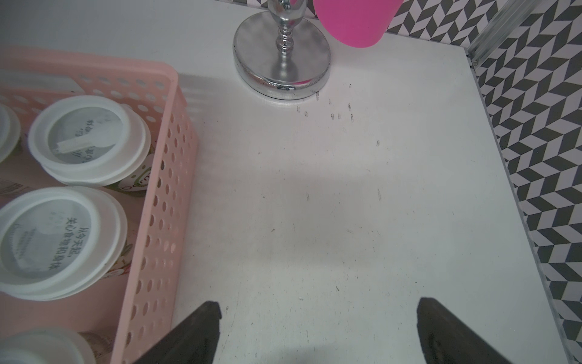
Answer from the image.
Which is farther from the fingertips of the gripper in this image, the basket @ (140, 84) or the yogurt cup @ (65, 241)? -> the basket
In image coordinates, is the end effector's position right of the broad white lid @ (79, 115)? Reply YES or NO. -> YES
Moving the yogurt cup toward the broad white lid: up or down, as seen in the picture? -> up
